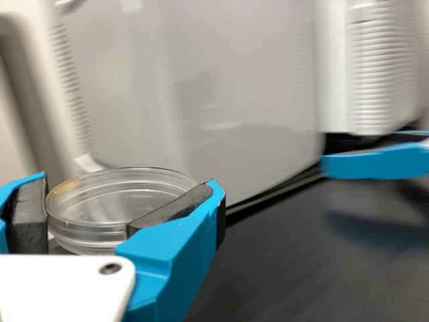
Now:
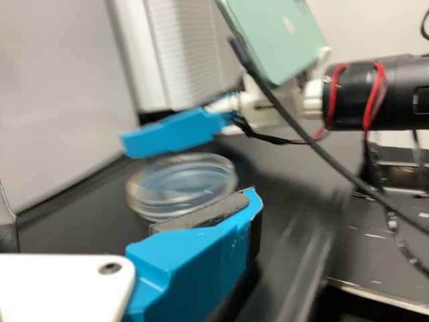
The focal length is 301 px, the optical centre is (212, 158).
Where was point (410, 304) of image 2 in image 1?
out of view
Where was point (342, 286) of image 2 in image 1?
out of view
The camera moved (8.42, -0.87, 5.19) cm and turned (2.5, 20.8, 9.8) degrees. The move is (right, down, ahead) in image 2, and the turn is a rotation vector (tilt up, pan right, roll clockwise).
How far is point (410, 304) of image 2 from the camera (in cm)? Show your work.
Match in image 1: out of view, so can't triangulate
Depth ≈ 24.9 cm
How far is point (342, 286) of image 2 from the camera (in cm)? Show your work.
Match in image 1: out of view, so can't triangulate
Depth ≈ 26.4 cm
